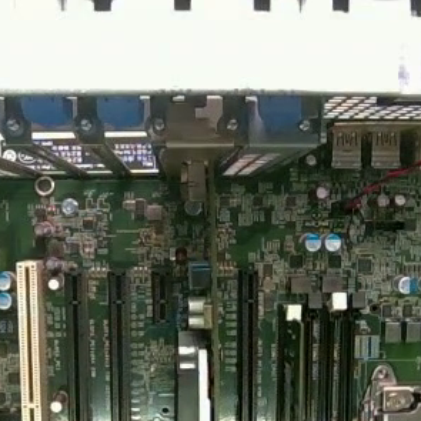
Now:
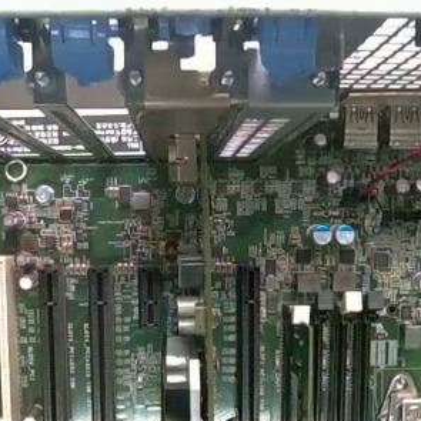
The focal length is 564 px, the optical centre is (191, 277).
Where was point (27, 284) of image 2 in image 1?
[55, 285]
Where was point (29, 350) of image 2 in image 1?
[55, 343]
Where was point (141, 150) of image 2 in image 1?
[155, 168]
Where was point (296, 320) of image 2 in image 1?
[289, 317]
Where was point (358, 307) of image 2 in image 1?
[344, 306]
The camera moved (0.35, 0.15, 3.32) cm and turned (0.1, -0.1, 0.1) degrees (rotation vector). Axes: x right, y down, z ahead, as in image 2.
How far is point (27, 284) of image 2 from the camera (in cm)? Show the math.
Same point in image 1: (55, 285)
Lens distortion: small
Corrected for the turn = (55, 285) rotated by (-0.1, 0.1, -0.1) degrees = (56, 286)
Disparity in x = 56 − 27 = 29 px
Pixels from centre = 56 − 191 = -135 px
Depth = (focal length × move right − pixels from centre × move ahead) ÷ disparity = (564 × 0.35 − (-135) × 3.32) ÷ 29 = (197.4 − (-448.2)) ÷ 29 = 645.6 ÷ 29 = 22.3 cm
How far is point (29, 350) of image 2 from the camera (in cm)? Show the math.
Same point in image 1: (55, 343)
Lens distortion: small
Corrected for the turn = (55, 343) rotated by (-0.1, 0.1, -0.1) degrees = (56, 344)
Disparity in x = 56 − 29 = 27 px
Pixels from centre = 56 − 191 = -135 px
Depth = (focal length × move right − pixels from centre × move ahead) ÷ disparity = (564 × 0.35 − (-135) × 3.32) ÷ 27 = (197.4 − (-448.2)) ÷ 27 = 645.6 ÷ 27 = 23.9 cm
